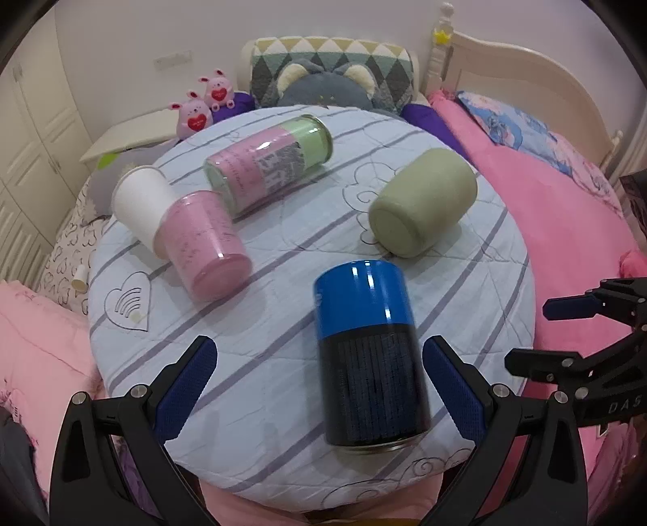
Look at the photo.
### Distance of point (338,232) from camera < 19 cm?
No

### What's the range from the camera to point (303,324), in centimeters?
18.9 cm

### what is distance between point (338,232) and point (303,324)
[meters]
0.097 m

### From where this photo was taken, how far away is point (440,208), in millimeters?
187 mm

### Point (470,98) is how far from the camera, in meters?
0.791 m

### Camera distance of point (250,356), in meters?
0.173 m

